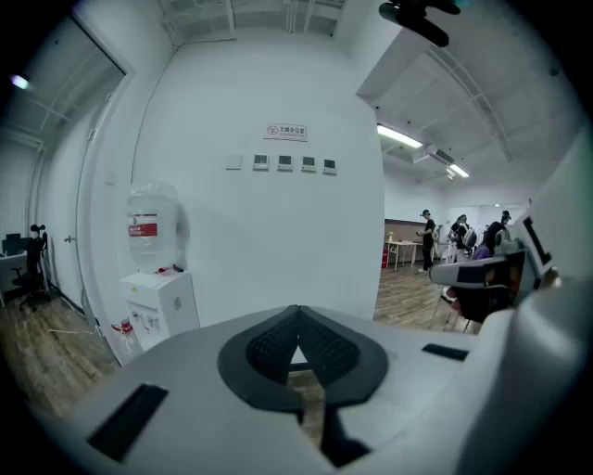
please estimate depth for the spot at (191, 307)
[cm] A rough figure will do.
That's 65 cm.

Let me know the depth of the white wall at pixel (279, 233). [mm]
It's roughly 750 mm from the lens.

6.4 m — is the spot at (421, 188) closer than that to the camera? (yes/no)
Yes.

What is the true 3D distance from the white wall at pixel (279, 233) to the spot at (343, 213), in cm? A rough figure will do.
My estimate is 39 cm.

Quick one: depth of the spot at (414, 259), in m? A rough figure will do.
About 3.71 m.

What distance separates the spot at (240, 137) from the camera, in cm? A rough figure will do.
That's 67 cm.

